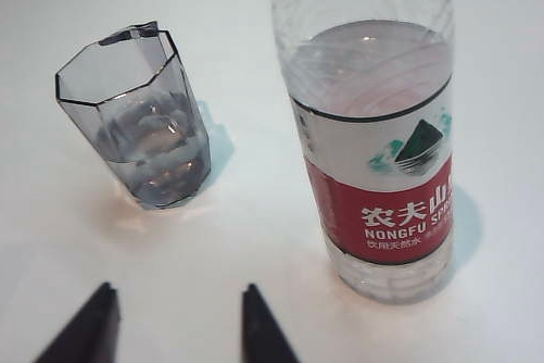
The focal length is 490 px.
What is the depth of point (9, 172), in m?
0.424
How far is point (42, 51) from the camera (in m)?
0.589
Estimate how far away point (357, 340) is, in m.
0.242
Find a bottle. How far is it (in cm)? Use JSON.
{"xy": [363, 15], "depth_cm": 15.3}
